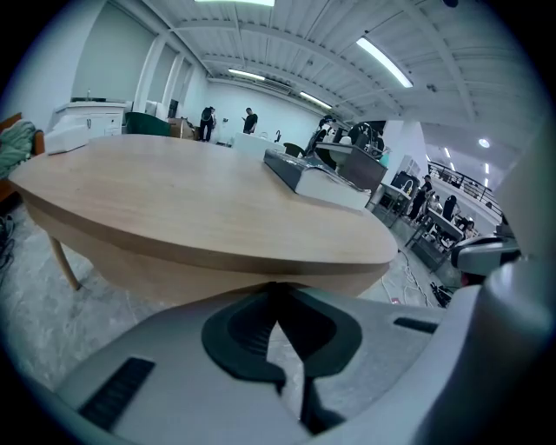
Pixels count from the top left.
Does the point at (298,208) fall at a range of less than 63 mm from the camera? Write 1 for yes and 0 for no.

0

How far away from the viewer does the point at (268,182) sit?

roughly 193 mm

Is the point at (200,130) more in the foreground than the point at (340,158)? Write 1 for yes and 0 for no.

0

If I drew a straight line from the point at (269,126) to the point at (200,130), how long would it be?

roughly 2557 mm

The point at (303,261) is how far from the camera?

roughly 79 mm

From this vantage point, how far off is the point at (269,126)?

roughly 4409 mm

